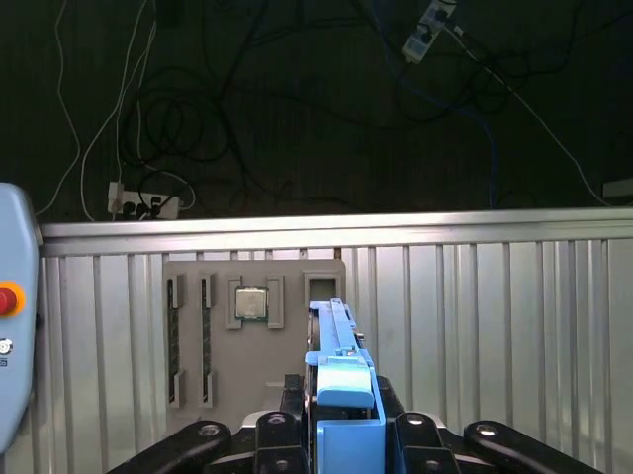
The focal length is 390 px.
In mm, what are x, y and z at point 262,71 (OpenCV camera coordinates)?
(-177, -561, 1277)

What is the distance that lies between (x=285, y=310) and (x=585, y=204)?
1.30m

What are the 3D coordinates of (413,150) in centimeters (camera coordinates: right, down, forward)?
(32.2, -30.4, 129.5)

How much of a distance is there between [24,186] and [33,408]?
1.12 m

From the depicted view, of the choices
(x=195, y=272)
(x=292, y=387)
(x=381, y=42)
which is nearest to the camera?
(x=292, y=387)

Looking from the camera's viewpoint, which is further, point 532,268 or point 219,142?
point 219,142

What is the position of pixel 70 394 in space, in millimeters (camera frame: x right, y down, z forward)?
(-288, 178, 452)

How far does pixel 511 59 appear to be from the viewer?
128.9 centimetres

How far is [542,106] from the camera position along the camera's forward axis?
1.30 m

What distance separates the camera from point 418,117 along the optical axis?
4.235 ft

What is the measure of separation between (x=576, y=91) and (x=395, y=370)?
4.329 ft

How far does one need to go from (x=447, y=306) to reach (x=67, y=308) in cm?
44.4

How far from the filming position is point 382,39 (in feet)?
4.19

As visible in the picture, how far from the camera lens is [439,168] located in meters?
1.30

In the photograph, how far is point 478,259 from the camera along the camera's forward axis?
460mm

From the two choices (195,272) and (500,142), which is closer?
(195,272)

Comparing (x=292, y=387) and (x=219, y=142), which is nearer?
(x=292, y=387)

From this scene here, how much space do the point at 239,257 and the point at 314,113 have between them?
947 mm

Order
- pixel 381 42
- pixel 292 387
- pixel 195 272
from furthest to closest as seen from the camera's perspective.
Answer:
pixel 381 42 → pixel 195 272 → pixel 292 387

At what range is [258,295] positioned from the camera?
43.3 cm

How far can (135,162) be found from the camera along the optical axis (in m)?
1.28

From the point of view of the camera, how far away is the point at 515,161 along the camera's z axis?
1.30 metres

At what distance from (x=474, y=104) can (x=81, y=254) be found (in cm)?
125.2
